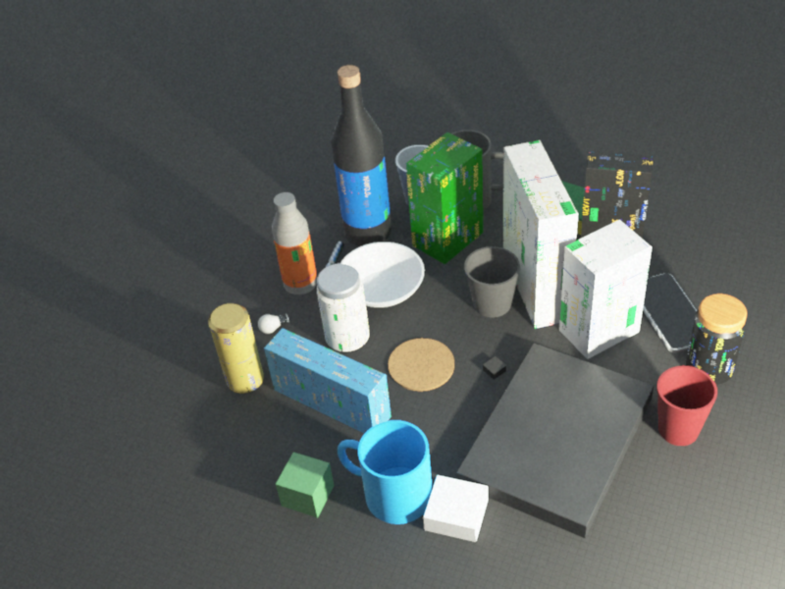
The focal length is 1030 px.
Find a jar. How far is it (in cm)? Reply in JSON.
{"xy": [717, 337], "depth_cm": 131.8}
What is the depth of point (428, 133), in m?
1.815
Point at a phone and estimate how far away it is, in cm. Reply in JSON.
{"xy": [669, 311], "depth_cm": 147.6}
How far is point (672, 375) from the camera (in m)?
1.311
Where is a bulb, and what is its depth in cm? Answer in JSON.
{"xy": [271, 323], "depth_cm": 149.7}
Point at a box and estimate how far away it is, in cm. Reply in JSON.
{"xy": [455, 508], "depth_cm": 125.1}
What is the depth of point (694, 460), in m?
1.310
